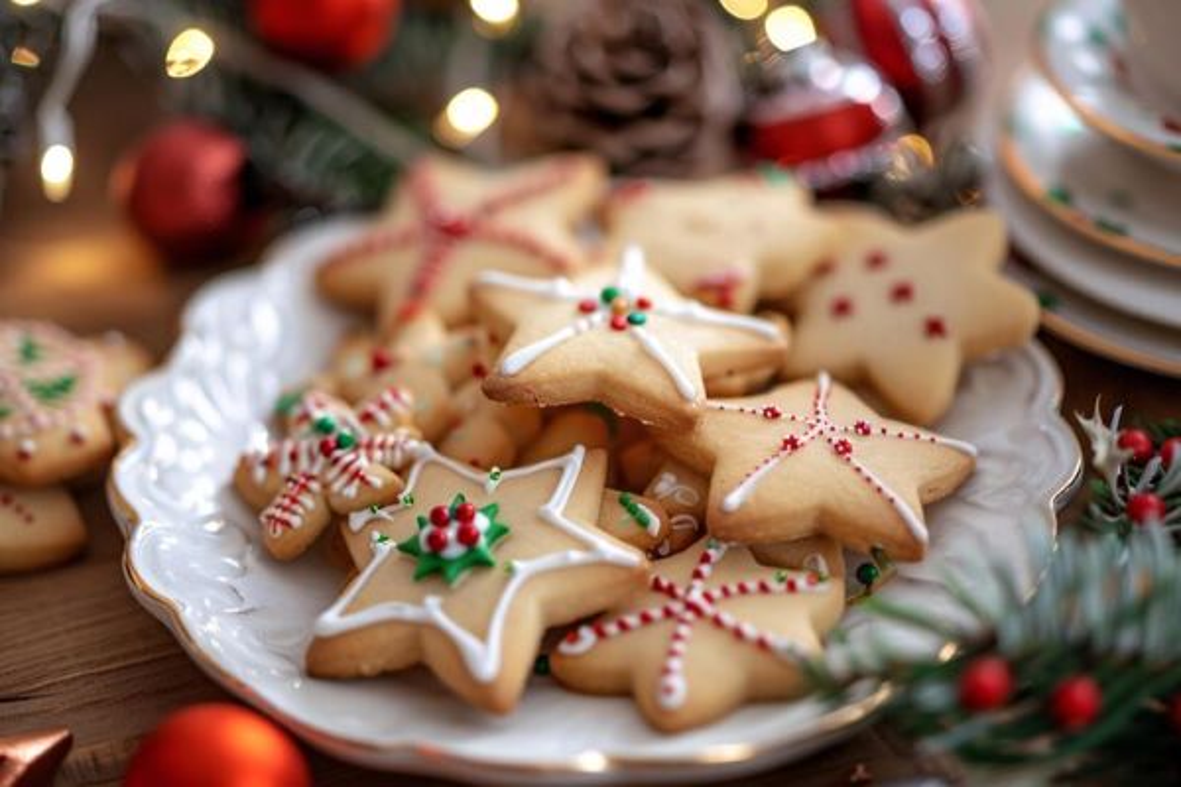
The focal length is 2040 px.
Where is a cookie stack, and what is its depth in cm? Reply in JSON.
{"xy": [624, 427], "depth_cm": 64.1}
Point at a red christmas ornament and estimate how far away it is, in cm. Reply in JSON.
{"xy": [187, 189], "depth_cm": 76.0}
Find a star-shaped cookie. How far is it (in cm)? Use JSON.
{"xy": [477, 595], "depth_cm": 55.8}
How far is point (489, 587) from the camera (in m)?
0.56
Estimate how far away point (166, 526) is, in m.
0.61
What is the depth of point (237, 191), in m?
0.77
